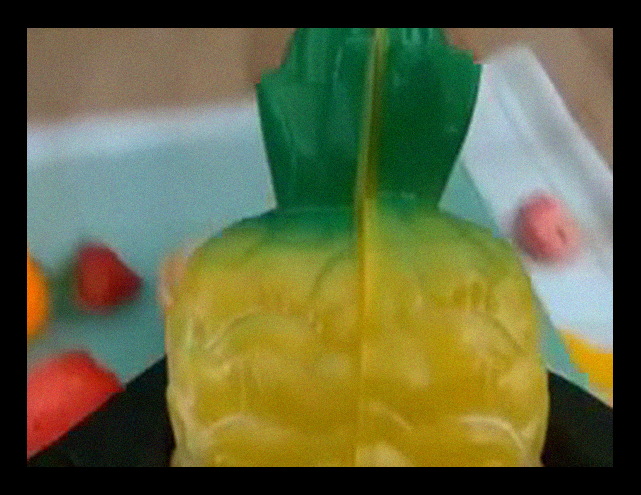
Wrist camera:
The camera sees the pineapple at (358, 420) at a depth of 7.1 cm.
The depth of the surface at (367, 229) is 7.6 cm.
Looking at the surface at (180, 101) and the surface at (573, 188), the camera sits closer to the surface at (573, 188).
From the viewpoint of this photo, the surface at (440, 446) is 7.1 cm away.
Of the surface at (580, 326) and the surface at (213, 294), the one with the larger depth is the surface at (580, 326).
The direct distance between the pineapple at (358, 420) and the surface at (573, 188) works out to 36.4 cm.
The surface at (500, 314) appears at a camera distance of 7.5 cm.
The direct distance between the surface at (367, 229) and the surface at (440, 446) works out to 2.1 cm.
